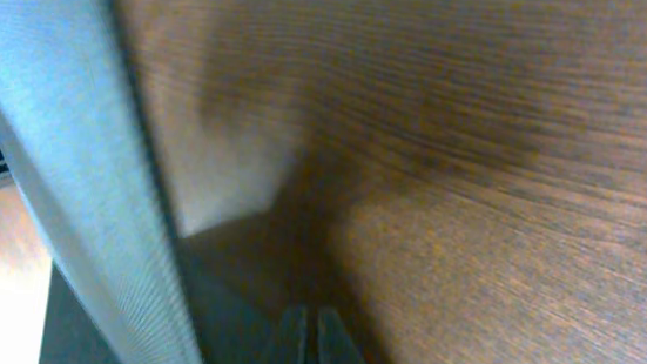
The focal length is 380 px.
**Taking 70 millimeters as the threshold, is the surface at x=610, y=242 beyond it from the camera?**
yes

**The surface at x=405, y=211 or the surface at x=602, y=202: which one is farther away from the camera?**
Comparing how far the surface at x=405, y=211 and the surface at x=602, y=202 are from the camera, the farther is the surface at x=405, y=211.

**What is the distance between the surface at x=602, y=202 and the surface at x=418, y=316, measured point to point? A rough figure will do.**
From the surface at x=602, y=202 to the surface at x=418, y=316 it is 81 millimeters.

